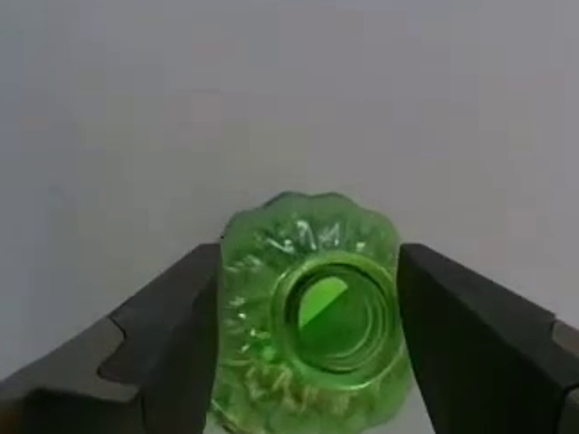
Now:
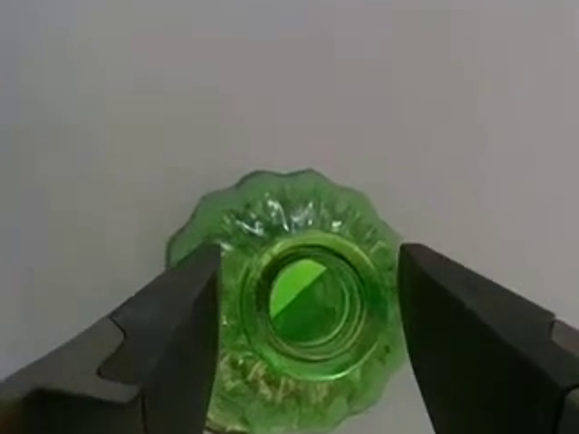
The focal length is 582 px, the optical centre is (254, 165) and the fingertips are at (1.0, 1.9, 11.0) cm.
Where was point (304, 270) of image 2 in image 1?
[330, 286]
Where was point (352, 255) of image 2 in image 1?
[376, 274]
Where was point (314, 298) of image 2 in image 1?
[338, 313]
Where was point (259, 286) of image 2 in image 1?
[288, 300]
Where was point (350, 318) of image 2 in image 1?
[373, 333]
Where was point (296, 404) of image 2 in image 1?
[318, 413]
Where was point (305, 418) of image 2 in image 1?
[326, 428]
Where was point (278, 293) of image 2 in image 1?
[306, 307]
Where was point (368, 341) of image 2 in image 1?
[388, 356]
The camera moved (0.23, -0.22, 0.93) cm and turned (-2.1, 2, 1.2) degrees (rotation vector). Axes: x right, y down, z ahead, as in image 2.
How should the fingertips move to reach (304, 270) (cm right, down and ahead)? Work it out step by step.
Match in image 1: (330, 286)
Lens distortion: small
With the camera's turn undone = (330, 286) rotated by (2.1, -2, -1.2) degrees = (311, 262)
Shift in y = 262 - 270 = -8 px, too small to triangulate
Depth ≈ 11.0 cm
Right of the camera = (x - centre x) × depth / focal length = (304 - 254) × 11.0 / 582 = 0.9 cm
Down from the camera = (y - centre y) × depth / focal length = (270 - 165) × 11.0 / 582 = 2.0 cm
Offset = (right, down, depth) - fingertips = (0.9, 2.0, 11.0) - (1.0, 1.9, 11.0) = (-0.1, 0.1, 0.0) cm
If I closed now, would that point be between the fingertips? yes
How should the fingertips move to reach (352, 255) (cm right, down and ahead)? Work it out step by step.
Match in image 1: (376, 274)
Lens distortion: small
With the camera's turn undone = (376, 274) rotated by (2.1, -2, -1.2) degrees = (356, 249)
Shift in y = 249 - 255 = -6 px, too small to triangulate
Depth ≈ 11.1 cm
Right of the camera = (x - centre x) × depth / focal length = (352 - 254) × 11.1 / 582 = 1.9 cm
Down from the camera = (y - centre y) × depth / focal length = (255 - 165) × 11.1 / 582 = 1.7 cm
Offset = (right, down, depth) - fingertips = (1.9, 1.7, 11.1) - (1.0, 1.9, 11.0) = (0.9, -0.2, 0.1) cm
If I closed now, would that point be between the fingertips? yes
